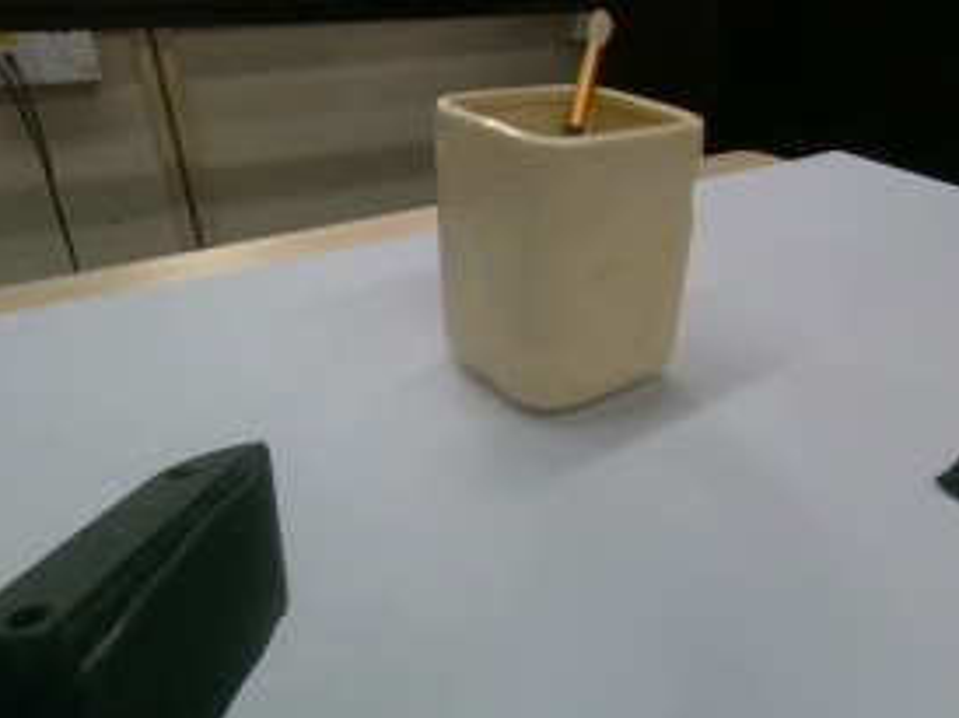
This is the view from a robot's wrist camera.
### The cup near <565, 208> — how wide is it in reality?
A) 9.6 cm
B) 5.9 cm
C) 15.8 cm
A)

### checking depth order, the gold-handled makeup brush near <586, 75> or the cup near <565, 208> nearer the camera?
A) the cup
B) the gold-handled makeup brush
A)

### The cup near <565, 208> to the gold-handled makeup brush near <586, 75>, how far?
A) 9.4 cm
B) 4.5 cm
A)

